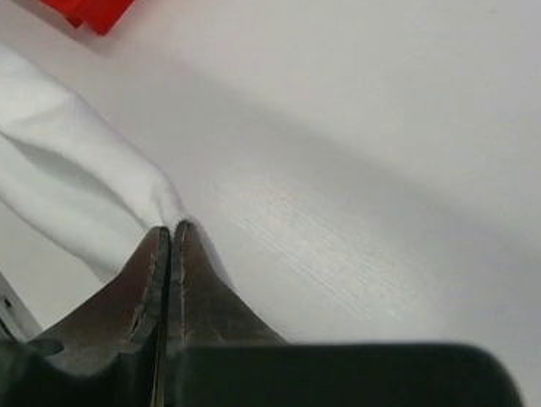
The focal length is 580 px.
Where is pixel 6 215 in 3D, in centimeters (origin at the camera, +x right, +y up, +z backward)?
(-30.8, -1.5, -64.6)

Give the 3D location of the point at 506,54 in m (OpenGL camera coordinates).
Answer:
(0.198, 0.126, -0.508)

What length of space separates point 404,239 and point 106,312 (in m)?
0.415

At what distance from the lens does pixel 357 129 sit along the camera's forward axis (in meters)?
0.530

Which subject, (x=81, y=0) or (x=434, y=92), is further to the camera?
(x=81, y=0)

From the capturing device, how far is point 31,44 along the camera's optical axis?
744 millimetres

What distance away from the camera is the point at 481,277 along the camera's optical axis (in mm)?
452

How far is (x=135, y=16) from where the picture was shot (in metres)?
0.690

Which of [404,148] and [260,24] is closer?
[404,148]

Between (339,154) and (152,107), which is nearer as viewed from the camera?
(339,154)

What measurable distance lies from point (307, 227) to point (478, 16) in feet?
0.796

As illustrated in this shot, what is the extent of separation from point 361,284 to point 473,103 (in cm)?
17.9

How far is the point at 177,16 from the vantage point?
0.664m

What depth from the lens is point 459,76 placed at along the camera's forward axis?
515mm

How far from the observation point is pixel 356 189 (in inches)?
20.05

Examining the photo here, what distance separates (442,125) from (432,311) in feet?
0.511

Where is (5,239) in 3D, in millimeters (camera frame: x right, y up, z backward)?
(-303, -42, -633)

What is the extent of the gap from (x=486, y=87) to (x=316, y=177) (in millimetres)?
160

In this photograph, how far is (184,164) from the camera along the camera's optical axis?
22.94 inches

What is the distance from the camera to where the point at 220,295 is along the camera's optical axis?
97 mm

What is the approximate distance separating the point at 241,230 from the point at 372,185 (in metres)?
0.122
